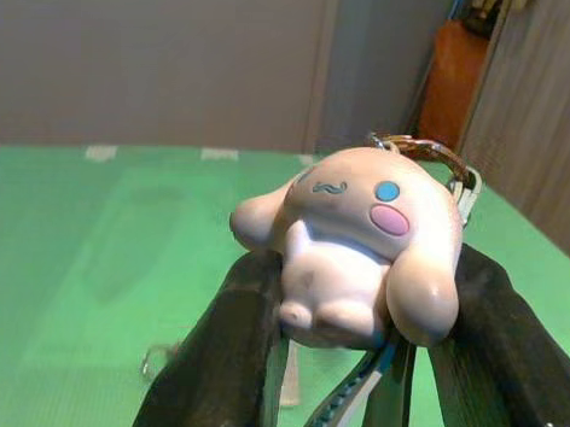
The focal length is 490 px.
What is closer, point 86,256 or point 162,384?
point 162,384

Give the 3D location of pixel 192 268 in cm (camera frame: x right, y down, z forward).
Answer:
(-7.8, 4.7, 42.4)

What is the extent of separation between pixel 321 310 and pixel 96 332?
306 millimetres

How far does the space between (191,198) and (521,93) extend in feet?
2.49

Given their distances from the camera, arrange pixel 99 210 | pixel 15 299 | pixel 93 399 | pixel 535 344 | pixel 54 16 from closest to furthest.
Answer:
pixel 535 344
pixel 93 399
pixel 15 299
pixel 99 210
pixel 54 16

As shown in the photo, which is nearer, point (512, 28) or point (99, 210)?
point (99, 210)

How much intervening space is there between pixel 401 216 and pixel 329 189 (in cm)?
1.5

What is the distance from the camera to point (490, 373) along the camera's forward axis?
0.06m

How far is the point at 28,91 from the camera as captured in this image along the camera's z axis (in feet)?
3.04

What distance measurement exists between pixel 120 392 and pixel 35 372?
0.06 metres

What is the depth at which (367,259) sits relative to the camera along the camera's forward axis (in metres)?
0.09

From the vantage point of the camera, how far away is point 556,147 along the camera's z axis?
0.92 metres

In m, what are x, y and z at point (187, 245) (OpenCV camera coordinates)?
(-0.087, 0.030, 0.452)

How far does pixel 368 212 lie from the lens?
8.8 centimetres

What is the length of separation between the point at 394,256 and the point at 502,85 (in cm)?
105.0

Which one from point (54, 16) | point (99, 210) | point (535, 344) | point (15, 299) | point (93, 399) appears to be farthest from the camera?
point (54, 16)

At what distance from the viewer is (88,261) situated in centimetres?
41.9

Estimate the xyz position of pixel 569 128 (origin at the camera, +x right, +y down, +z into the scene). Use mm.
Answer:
(535, -160, 899)

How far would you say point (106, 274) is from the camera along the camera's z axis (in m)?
0.41

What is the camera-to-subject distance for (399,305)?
3.05 inches

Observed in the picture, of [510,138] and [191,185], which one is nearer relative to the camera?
[191,185]

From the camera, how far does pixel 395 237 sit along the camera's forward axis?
0.09 m

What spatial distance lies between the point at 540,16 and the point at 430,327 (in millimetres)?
1040
